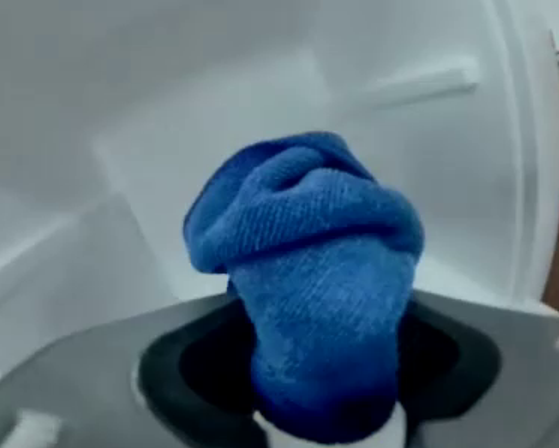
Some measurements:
**In this picture, how far from the camera is the point at [178, 346] (centimetres)? Reply in plain English.**
I'd say 6.7 cm.

**What's the range from the camera to the point at [451, 314] (centimetres)? Reply in plain English.**
Roughly 6.7 cm from the viewpoint.

**Please report the distance between the lens and the point at [170, 334]. (Unit: centimetres) Reply in plain English.**
The point at [170, 334] sits about 7.1 cm away.

**From the camera, how far is the point at [426, 316] (centimetres)? Reply in plain English.**
The depth is 7.0 cm.

**What's the straight distance from the point at [426, 316] over to the point at [178, 346] (centimetres)? Reply in plain English.**
Approximately 8.2 cm.

**distance from the point at [451, 314] to the point at [170, 334] (centimetres)? Reply in plain English.**
Roughly 9.6 cm.

